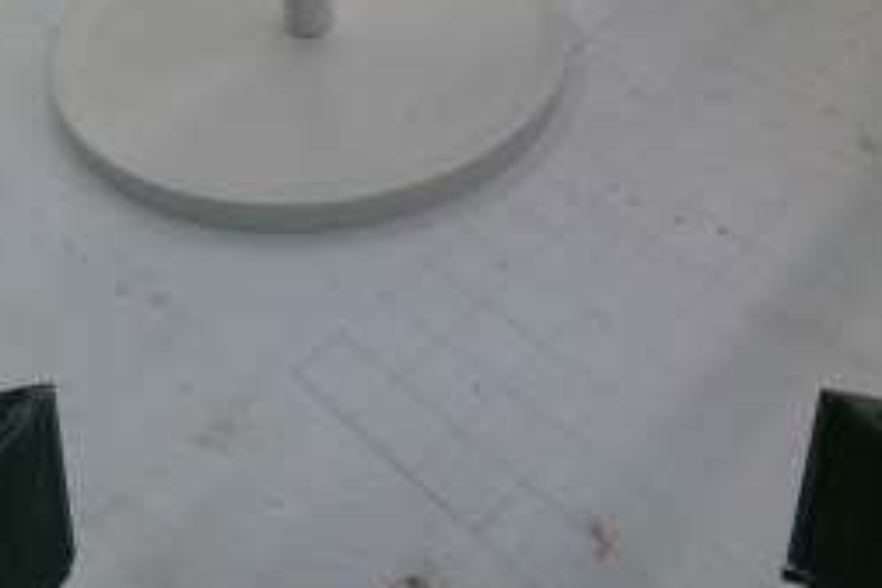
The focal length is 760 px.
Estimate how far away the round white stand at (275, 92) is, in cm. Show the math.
Actual size ≈ 19.4 cm
Endpoints: (57, 92), (558, 92)
Size in the image = 558 - 57 = 501 px
Depth = focal length * actual size / size in the image = 760 * 19.4 / 501 = 29.4 cm
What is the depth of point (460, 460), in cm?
21.4
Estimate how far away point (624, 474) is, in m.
0.209
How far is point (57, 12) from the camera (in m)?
0.348
